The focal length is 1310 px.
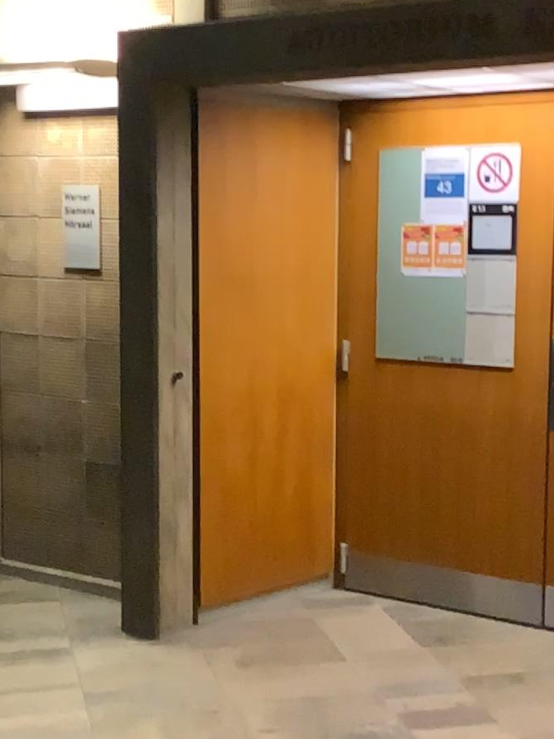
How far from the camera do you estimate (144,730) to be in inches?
156

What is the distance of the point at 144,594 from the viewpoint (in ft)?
16.4

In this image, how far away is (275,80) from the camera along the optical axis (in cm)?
447

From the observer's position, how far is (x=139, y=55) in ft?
15.9
